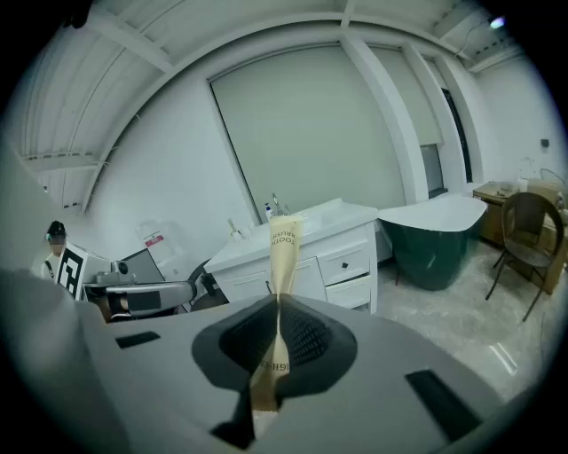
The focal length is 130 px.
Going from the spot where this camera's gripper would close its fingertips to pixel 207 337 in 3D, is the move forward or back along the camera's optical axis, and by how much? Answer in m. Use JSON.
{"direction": "back", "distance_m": 0.061}

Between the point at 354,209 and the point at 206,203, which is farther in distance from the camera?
the point at 206,203

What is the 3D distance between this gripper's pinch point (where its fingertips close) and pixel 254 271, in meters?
0.664

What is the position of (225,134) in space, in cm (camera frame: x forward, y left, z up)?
(103.9, 53.9, 85.5)

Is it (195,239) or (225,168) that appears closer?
(225,168)

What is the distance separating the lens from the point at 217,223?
113.6 cm

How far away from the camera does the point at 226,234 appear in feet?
3.799

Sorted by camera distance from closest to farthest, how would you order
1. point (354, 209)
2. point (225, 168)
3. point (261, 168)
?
1. point (354, 209)
2. point (225, 168)
3. point (261, 168)

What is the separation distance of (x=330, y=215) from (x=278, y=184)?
0.560 m

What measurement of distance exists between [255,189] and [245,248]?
2.092 feet

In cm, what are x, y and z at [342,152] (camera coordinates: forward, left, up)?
(108.2, -53.1, 67.6)

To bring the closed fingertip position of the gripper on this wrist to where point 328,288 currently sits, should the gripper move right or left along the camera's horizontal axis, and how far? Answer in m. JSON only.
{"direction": "right", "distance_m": 0.273}

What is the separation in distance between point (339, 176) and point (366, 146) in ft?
1.360

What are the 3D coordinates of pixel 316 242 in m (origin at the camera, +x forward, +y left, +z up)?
(0.661, -0.163, -0.081)

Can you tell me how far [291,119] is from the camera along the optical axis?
1.016 metres

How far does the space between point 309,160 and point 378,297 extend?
52.75 inches

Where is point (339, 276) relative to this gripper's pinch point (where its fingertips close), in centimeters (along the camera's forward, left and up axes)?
(61.1, -32.7, -23.5)

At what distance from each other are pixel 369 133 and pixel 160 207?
2.254 meters

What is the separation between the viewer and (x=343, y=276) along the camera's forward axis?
28.21 inches

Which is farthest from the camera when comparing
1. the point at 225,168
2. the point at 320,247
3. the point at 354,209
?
the point at 225,168

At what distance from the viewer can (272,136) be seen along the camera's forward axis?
3.489ft

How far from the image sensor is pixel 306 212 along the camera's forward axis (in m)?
1.082

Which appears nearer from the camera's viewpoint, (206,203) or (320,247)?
(320,247)

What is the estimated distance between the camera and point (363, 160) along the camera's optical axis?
3.570 feet

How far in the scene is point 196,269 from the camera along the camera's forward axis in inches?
43.77

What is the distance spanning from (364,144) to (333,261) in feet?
3.758

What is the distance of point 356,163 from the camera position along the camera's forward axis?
1.101 metres
